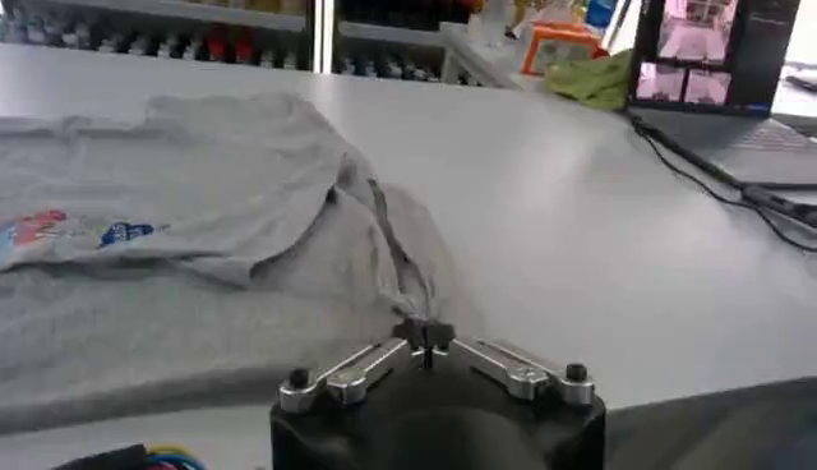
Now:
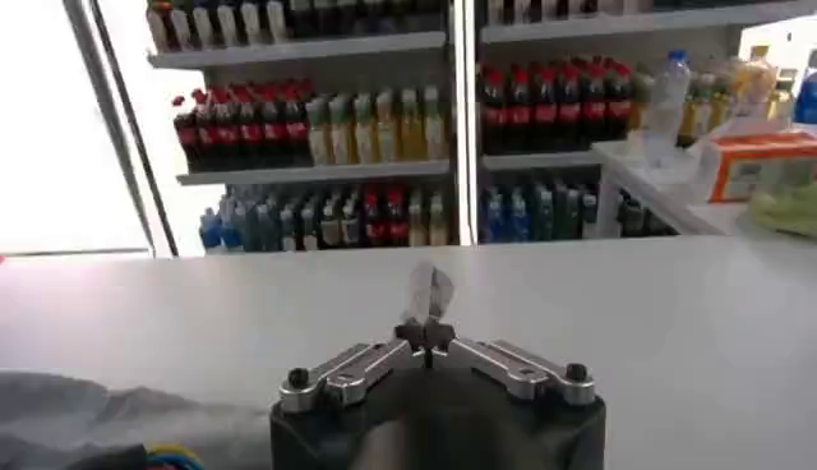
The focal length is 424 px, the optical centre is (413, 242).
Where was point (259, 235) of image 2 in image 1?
hidden
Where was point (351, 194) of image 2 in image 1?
[192, 42]
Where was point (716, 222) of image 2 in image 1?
[526, 87]
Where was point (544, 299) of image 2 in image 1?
[393, 111]
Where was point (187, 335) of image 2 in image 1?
[40, 104]
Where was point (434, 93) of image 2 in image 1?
out of view
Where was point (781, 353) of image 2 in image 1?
[542, 150]
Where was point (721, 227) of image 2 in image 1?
[525, 88]
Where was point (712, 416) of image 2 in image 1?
[497, 173]
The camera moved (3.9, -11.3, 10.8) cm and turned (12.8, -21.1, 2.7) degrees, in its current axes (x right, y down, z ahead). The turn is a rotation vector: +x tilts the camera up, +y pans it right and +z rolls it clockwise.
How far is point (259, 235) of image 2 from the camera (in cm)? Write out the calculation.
Match in image 1: hidden, so can't triangulate
Depth by eye ≈ 143.3 cm
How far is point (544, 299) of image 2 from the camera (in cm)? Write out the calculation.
Match in image 1: (393, 111)
Lens distortion: small
Without the rotation = (393, 111) rotated by (-12.8, 21.1, -2.7) degrees = (548, 204)
Parallax in y = 204 - 299 = -95 px
Pixels from centre = 204 - 242 = -38 px
Depth = (focal length × move down - pixels from centre × move ahead) / parallax = (424 × (-11.3) - (-38) × 10.8) / (-95) = (-4791.2 - (-410.4)) / (-95) = -4380.8 / (-95) = 46.1 cm
